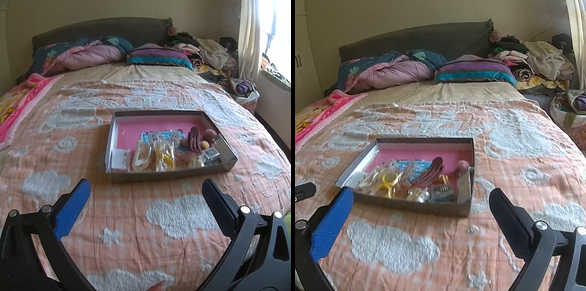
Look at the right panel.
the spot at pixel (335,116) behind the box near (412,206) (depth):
58.5 centimeters
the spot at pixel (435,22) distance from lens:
182.8 centimeters
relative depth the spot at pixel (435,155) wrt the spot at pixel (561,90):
-89.0 centimeters
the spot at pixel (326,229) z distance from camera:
6.7 centimeters
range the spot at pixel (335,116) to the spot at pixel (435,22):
185.0 centimeters
